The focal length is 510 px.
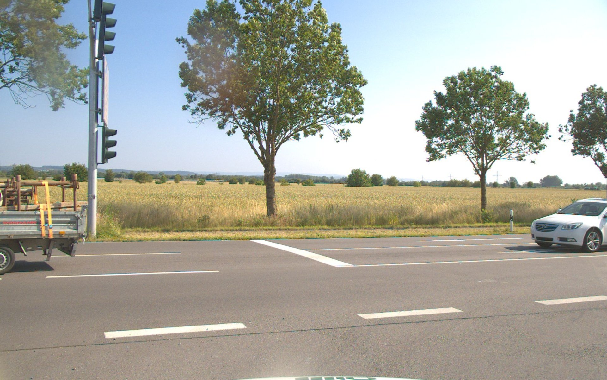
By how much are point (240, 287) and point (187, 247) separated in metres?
6.58

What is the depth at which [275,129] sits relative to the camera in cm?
2635

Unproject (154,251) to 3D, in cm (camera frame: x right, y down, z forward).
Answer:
(-400, 160, 1324)

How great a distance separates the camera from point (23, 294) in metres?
7.39

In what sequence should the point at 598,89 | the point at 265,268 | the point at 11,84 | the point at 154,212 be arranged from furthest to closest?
the point at 598,89, the point at 154,212, the point at 11,84, the point at 265,268

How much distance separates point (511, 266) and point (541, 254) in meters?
3.19

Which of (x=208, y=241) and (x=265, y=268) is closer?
(x=265, y=268)

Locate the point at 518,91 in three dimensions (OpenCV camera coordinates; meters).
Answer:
(13.63, -5.86, 33.18)

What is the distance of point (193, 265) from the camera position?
34.9ft

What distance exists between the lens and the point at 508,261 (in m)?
12.2

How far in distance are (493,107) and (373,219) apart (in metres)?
10.2

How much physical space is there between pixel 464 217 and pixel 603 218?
17613 mm

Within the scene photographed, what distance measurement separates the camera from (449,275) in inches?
391

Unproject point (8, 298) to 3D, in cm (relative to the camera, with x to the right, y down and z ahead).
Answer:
(-421, 148, 716)

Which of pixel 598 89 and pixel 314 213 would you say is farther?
pixel 598 89

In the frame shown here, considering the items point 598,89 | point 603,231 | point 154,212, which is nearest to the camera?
point 603,231

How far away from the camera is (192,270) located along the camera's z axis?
32.7 feet

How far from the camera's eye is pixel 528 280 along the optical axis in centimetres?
949

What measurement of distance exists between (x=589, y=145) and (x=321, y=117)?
2543 centimetres

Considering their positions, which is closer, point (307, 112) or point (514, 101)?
point (307, 112)

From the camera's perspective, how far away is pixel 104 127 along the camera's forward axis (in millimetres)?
16711

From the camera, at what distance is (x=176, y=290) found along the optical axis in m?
7.82

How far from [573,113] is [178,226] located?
32.1 metres
